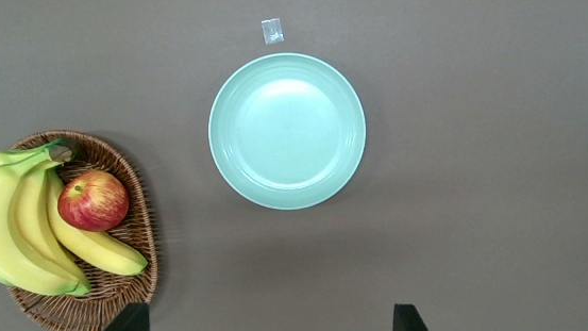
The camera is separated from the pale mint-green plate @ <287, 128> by 21.1in.
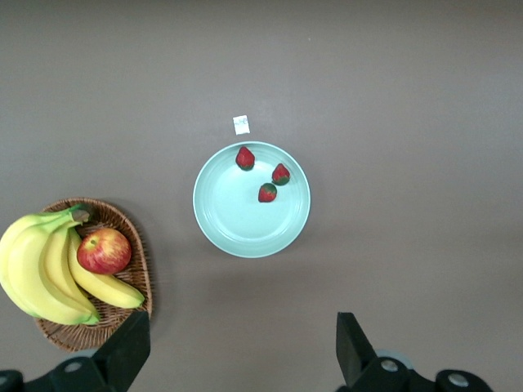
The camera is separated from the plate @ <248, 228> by 21.9in.
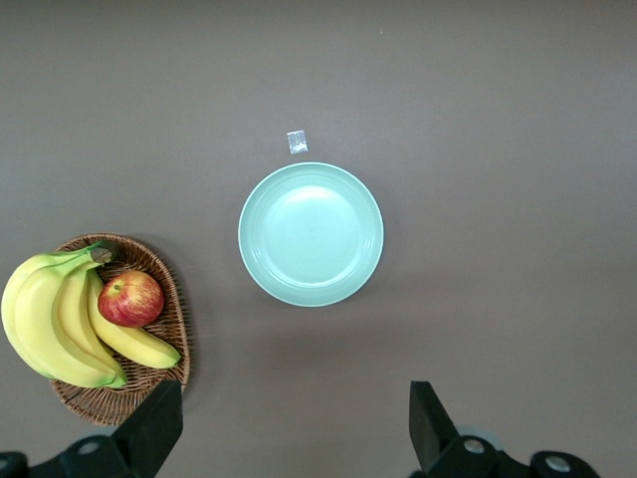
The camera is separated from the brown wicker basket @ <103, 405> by 21.8in.
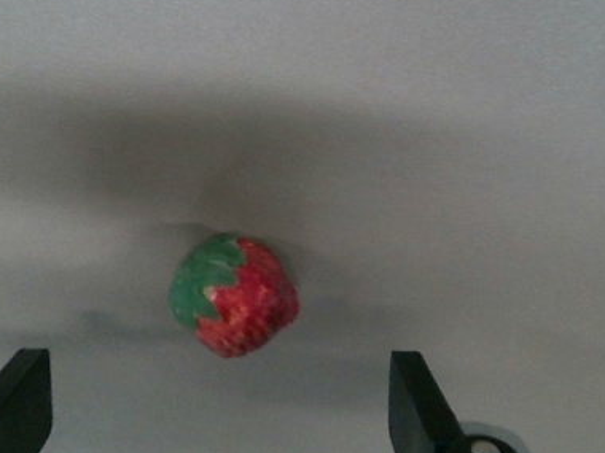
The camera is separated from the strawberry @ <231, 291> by 6.1in.
